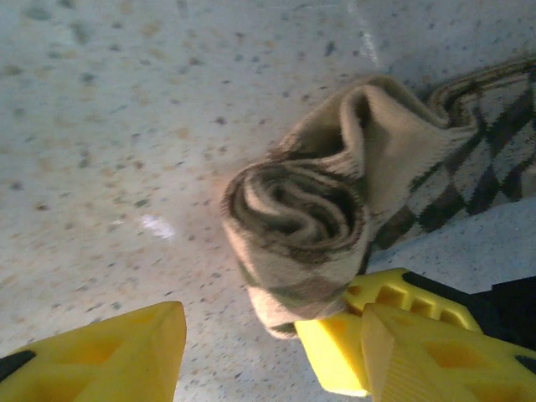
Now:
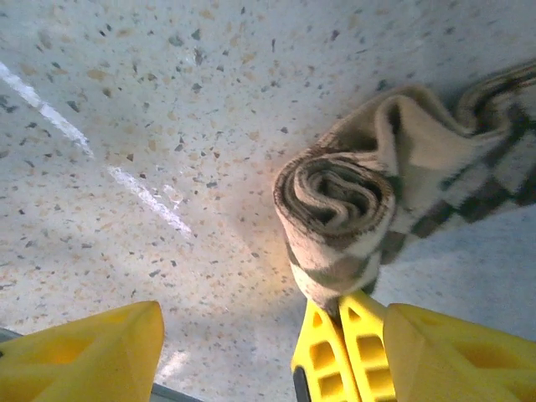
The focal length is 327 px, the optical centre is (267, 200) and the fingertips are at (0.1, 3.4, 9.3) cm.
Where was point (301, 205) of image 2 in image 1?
[255, 217]
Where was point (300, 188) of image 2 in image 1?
[255, 197]
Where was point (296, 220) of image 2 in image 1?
[251, 233]
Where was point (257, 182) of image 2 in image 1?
[199, 190]
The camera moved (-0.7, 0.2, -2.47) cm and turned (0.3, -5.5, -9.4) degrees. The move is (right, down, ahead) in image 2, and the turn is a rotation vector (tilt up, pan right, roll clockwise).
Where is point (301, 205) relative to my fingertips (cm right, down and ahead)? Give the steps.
Same point in image 1: (255, 217)
Lens distortion: small
With the camera's turn undone = (255, 217) rotated by (-0.3, 5.5, 9.4) degrees = (284, 219)
Disparity in x = 284 - 301 = -17 px
Pixels from centre = 284 - 267 = 17 px
Depth = (focal length * move right - pixels from centre * move ahead) / disparity = (327 * (-0.7) - 17 * (-2.47)) / (-17) = (-228.9 - (-41.99)) / (-17) = -186.91 / (-17) = 11.0 cm
Right of the camera = (x - centre x) * depth / focal length = (301 - 267) * 11.0 / 327 = 1.1 cm
Down from the camera = (y - centre y) * depth / focal length = (205 - 200) * 11.0 / 327 = 0.2 cm
From the fingertips = (right, down, depth) - fingertips = (1.1, 0.2, 11.0) - (0.1, 3.4, 9.3) = (1.0, -3.2, 1.7) cm
Between the fingers? no
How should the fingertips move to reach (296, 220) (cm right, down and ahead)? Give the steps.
Same point in image 1: (251, 233)
Lens distortion: small
With the camera's turn undone = (251, 233) rotated by (-0.3, 5.5, 9.4) degrees = (277, 234)
Disparity in x = 277 - 296 = -19 px
Pixels from centre = 277 - 267 = 10 px
Depth = (focal length * move right - pixels from centre * move ahead) / disparity = (327 * (-0.7) - 10 * (-2.47)) / (-19) = (-228.9 - (-24.7)) / (-19) = -204.2 / (-19) = 10.7 cm
Right of the camera = (x - centre x) * depth / focal length = (296 - 267) * 10.7 / 327 = 0.9 cm
Down from the camera = (y - centre y) * depth / focal length = (220 - 200) * 10.7 / 327 = 0.7 cm
From the fingertips = (right, down, depth) - fingertips = (0.9, 0.7, 10.7) - (0.1, 3.4, 9.3) = (0.8, -2.7, 1.4) cm
Between the fingers? no
